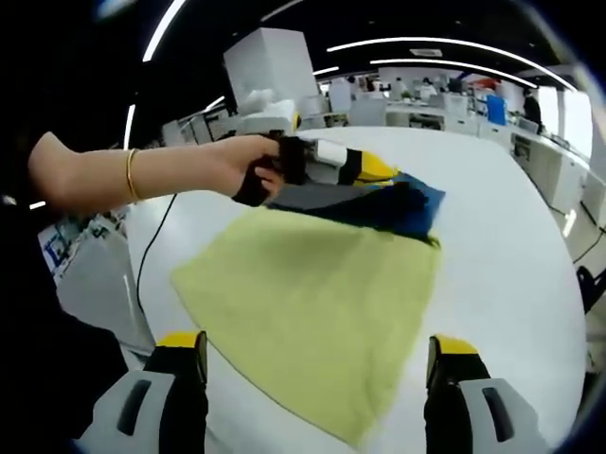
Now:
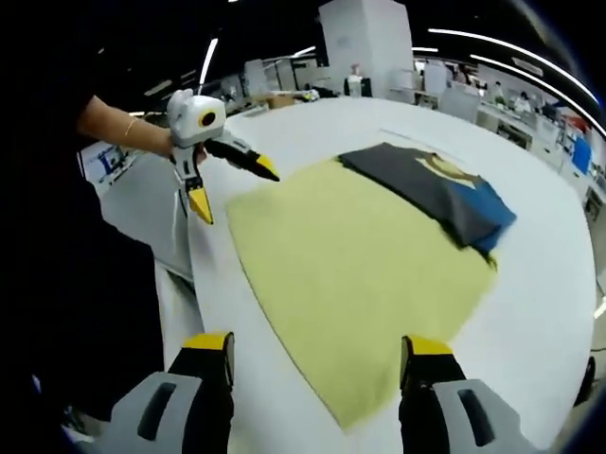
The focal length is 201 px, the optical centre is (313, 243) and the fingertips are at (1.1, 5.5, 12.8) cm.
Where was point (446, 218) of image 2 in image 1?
[376, 221]
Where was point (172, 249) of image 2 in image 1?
[134, 330]
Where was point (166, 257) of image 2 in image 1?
[130, 339]
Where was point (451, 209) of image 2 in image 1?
[378, 211]
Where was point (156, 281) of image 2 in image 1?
[128, 364]
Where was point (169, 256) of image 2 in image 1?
[133, 338]
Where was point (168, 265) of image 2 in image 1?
[133, 347]
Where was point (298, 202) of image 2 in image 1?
[236, 256]
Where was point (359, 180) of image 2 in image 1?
[286, 216]
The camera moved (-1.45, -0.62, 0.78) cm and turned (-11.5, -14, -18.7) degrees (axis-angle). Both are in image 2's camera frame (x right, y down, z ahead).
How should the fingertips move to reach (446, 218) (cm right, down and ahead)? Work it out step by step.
Match in image 1: (376, 221)
Lens distortion: too large to triangulate
Depth by eye ≈ 22.6 cm
Right of the camera ≈ 17.8 cm
Down from the camera ≈ -3.4 cm
From the fingertips = (right, down, depth) - fingertips = (17.8, -3.4, 22.6) - (1.1, 5.5, 12.8) = (16.7, -8.9, 9.8) cm
If I closed now, would that point be between the fingertips? no
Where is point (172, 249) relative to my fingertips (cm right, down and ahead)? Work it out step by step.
Match in image 1: (134, 330)
Lens distortion: too large to triangulate
Depth by eye ≈ 25.6 cm
Right of the camera ≈ -21.8 cm
Down from the camera ≈ 0.9 cm
From the fingertips = (right, down, depth) - fingertips = (-21.8, 0.9, 25.6) - (1.1, 5.5, 12.8) = (-22.9, -4.6, 12.8) cm
If I closed now, would that point be between the fingertips? no
